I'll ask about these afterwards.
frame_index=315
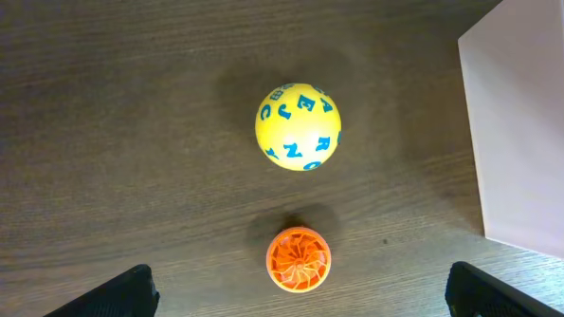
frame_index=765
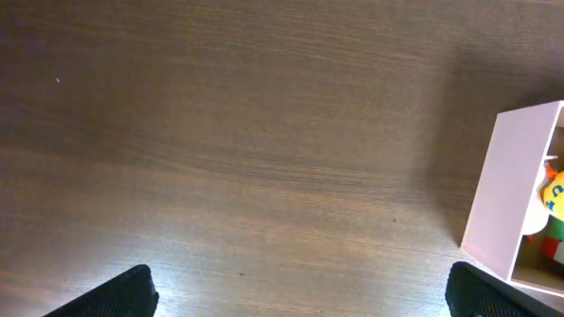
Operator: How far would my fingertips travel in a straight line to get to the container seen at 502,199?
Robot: 33.2 cm
